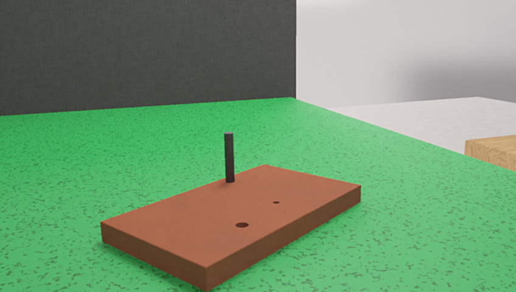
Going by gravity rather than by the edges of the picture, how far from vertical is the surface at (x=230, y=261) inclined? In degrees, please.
0
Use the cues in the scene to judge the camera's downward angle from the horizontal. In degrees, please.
14
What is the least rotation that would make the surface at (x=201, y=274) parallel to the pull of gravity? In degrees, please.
0
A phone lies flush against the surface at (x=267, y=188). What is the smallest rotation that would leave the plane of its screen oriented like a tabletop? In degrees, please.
0
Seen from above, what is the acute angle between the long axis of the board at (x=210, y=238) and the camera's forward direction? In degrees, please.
40
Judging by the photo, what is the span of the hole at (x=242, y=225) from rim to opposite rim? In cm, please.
1
